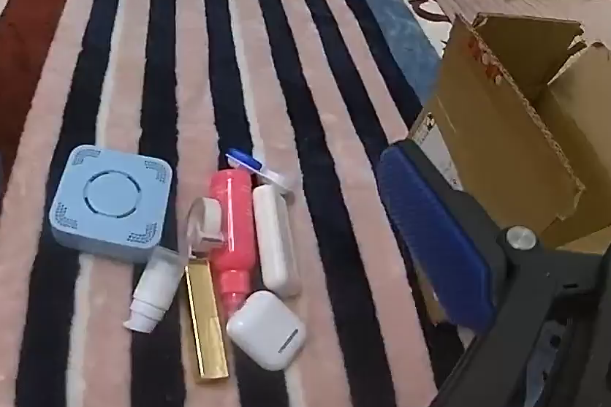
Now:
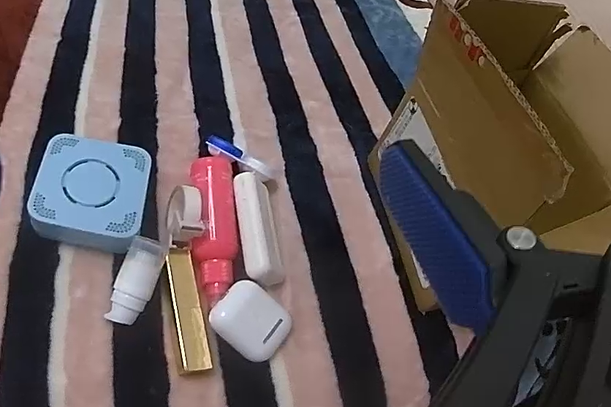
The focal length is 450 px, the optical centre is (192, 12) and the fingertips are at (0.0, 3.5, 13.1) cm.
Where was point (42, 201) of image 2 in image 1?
[64, 211]
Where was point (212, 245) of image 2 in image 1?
[231, 256]
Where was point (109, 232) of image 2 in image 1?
[130, 243]
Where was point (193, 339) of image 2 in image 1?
[210, 347]
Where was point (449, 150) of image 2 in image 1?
[464, 166]
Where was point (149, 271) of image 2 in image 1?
[168, 281]
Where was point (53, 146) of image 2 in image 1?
[76, 157]
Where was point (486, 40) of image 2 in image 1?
[503, 59]
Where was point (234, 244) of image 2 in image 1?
[252, 255]
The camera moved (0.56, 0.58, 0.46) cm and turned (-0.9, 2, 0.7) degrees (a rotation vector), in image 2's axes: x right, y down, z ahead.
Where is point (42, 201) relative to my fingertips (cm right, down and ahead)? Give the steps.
Match in image 1: (64, 211)
Lens distortion: too large to triangulate
Estimated depth ≈ 27.4 cm
Right of the camera ≈ -10.2 cm
Down from the camera ≈ 12.8 cm
Offset = (right, down, depth) − fingertips = (-10.2, 12.8, 27.4) − (0.0, 3.5, 13.1) = (-10.2, 9.3, 14.3) cm
If I closed now, would that point be between the fingertips? no
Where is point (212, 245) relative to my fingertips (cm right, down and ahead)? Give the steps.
Match in image 1: (231, 256)
Lens distortion: too large to triangulate
Estimated depth ≈ 27.2 cm
Right of the camera ≈ 1.3 cm
Down from the camera ≈ 15.6 cm
Offset = (right, down, depth) − fingertips = (1.3, 15.6, 27.2) − (0.0, 3.5, 13.1) = (1.3, 12.1, 14.1) cm
If I closed now, would that point be between the fingertips? no
